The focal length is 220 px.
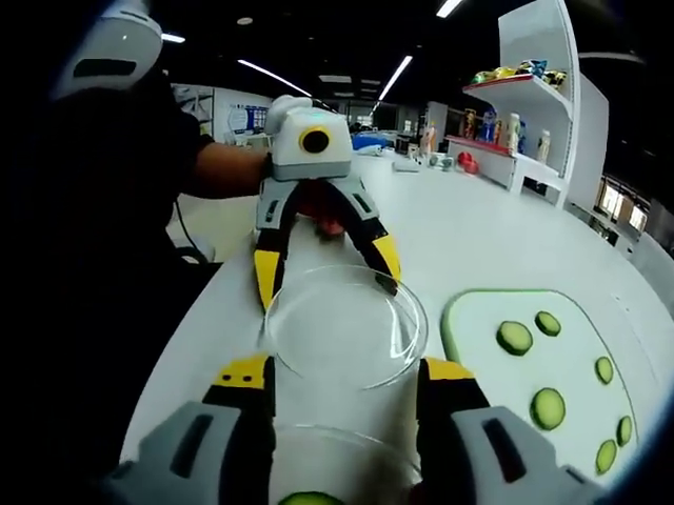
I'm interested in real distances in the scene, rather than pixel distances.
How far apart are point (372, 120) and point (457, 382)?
7.194 metres

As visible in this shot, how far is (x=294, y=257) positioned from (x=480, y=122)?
1.347m

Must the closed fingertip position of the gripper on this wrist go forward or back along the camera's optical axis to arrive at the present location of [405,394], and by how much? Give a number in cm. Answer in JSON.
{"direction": "back", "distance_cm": 2.2}

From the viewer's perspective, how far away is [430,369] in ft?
0.302

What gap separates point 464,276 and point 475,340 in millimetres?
88

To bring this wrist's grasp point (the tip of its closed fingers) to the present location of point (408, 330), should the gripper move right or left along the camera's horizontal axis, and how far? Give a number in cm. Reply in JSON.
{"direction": "right", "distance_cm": 3.1}

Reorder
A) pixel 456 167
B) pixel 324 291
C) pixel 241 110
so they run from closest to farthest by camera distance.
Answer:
pixel 324 291 < pixel 456 167 < pixel 241 110

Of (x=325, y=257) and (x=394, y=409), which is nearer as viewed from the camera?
(x=394, y=409)

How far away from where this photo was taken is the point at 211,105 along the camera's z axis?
10.567 ft

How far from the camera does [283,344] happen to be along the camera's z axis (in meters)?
0.132

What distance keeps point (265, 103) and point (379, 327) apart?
26.563 feet

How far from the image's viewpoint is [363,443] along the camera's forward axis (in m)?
0.080

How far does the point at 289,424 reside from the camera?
86 mm

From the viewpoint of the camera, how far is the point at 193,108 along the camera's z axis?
288.4 cm

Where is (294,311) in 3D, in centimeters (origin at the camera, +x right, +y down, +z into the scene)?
(-4.1, 4.4, 15.8)

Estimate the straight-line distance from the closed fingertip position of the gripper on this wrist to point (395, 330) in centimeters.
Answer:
2.9

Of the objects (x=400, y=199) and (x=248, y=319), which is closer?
(x=248, y=319)

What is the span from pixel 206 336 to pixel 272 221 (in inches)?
4.21

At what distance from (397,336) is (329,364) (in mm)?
51

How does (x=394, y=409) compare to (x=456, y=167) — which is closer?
(x=394, y=409)

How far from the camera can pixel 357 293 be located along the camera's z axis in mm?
180

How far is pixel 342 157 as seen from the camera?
19.3cm

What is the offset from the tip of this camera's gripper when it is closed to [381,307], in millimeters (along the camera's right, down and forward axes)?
(14, -13, 39)

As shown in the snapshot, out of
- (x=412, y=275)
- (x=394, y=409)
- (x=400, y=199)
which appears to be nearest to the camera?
(x=394, y=409)

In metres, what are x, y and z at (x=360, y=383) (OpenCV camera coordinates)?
(0.007, 0.075, 0.112)

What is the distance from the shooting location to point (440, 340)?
0.458ft

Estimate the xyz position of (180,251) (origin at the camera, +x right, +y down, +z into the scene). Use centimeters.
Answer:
(-35.1, -0.2, 36.5)
